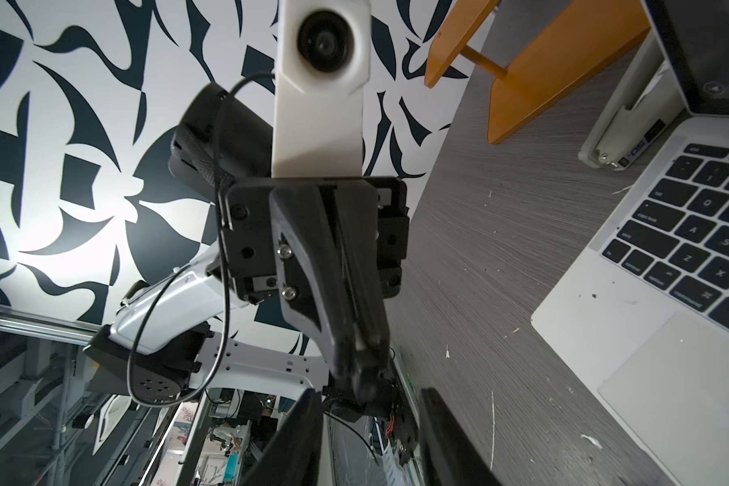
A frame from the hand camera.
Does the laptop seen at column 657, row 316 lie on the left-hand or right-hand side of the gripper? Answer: Right
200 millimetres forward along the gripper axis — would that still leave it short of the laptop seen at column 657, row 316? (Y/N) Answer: N
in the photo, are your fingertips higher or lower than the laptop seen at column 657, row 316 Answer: Lower
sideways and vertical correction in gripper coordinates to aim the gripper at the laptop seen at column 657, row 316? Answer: Right: 216 millimetres / down: 50 millimetres
